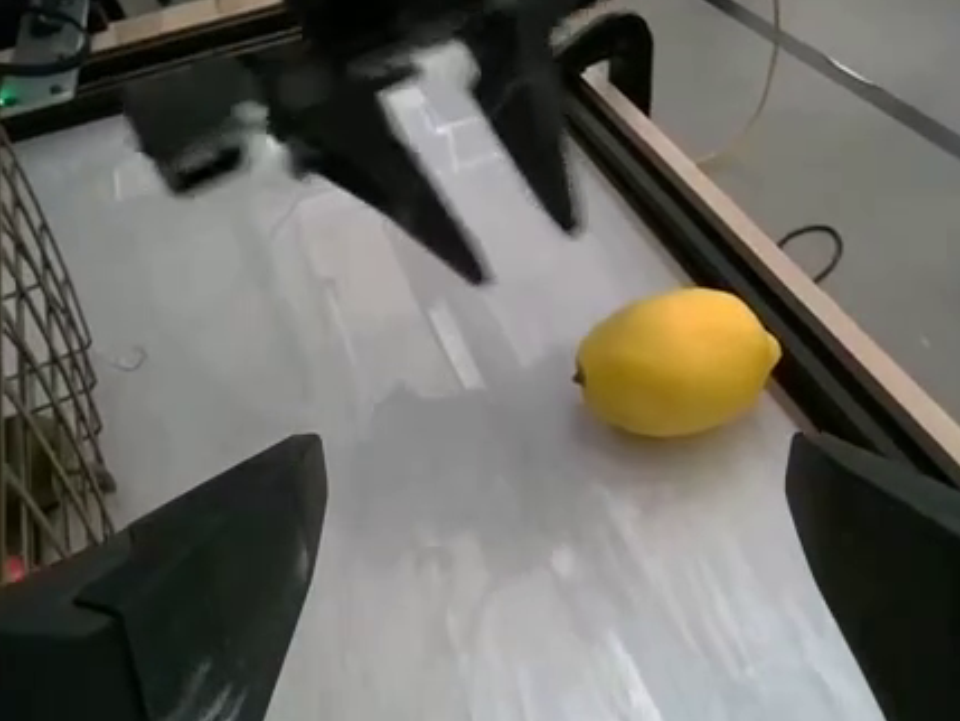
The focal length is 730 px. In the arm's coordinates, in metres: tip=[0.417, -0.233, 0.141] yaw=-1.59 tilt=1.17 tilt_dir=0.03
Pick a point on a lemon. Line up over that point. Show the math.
Lemon: at (676, 359)
Where the gripper would land: below the picture
Error right in the picture ~ 0.043 m
Error up in the picture ~ 0.108 m
Picture right, in the arm's axes = (cos(yaw), sin(yaw)) = (cos(-1.59), sin(-1.59)) = (-0.019, -1.000)
Picture up, in the arm's axes = (-sin(yaw), cos(yaw)) = (1.000, -0.019)
Move = error right * picture right + error up * picture up = 0.043 * (-0.019, -1.000) + 0.108 * (1.000, -0.019) = (0.107, -0.045) m
Goal = tip + move = (0.417, -0.233) + (0.107, -0.045) = (0.524, -0.278) m
Length of the move = sqrt(0.107**2 + (-0.045)**2) = 0.116 m
Already lined up (within 0.02 m)? 0.116 >= 0.02, so no
